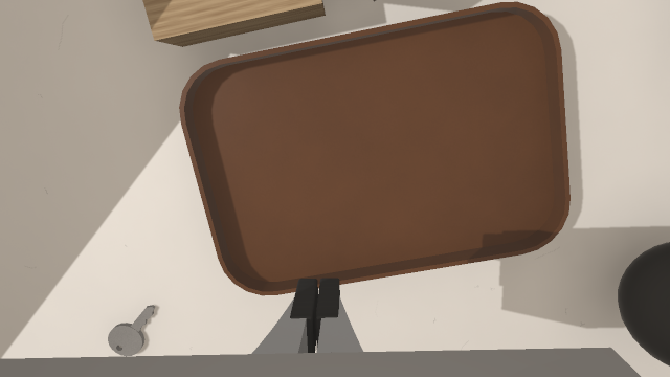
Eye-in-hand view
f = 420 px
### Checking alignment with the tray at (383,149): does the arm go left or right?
Right.

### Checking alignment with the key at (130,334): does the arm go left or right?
Left.

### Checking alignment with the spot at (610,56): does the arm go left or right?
Right.

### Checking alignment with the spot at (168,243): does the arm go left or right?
Left.

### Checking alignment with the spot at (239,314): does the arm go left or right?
Left.

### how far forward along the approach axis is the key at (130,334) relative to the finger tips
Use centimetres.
Approx. 9.8 cm.

